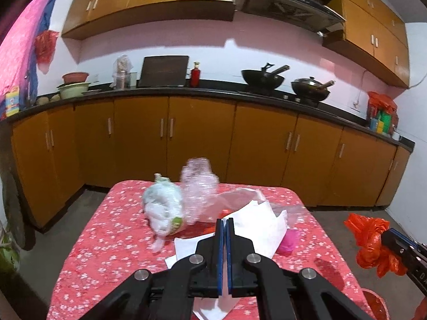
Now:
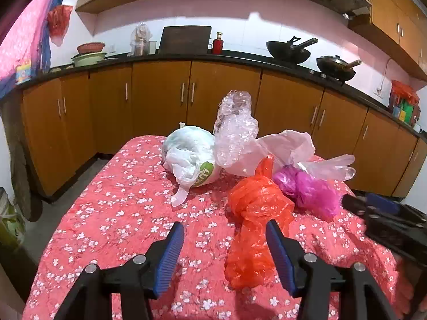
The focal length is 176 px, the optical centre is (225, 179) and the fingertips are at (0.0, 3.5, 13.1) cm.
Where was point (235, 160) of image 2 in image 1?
[199, 213]
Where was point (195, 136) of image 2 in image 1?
[167, 193]
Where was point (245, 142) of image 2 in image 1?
[207, 198]
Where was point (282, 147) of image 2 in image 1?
[238, 200]
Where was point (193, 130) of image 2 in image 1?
[166, 186]
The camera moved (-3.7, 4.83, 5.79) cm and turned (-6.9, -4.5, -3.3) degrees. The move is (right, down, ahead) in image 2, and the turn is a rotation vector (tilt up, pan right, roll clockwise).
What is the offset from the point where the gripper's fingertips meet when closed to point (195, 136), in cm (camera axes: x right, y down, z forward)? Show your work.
Match in image 1: (167, 193)
Lens distortion: small
Without the rotation = (167, 193) rotated by (6.9, 4.5, 3.3) degrees = (182, 169)
Parallax in y = 169 - 136 = 33 px
Pixels from centre = 169 - 179 = -10 px
Depth = (focal length * move down - pixels from centre * move ahead) / parallax = (176 * 4.83 - (-10) * 5.79) / 33 = (850.08 - (-57.9)) / 33 = 907.98 / 33 = 27.5 cm
Right of the camera: about -4.9 cm
Down from the camera: about -6.9 cm
Offset = (right, down, depth) - fingertips = (-4.9, -6.9, 27.5) - (0.0, 3.5, 13.1) = (-4.9, -10.4, 14.4) cm
If I closed now, would that point be between the fingertips? no
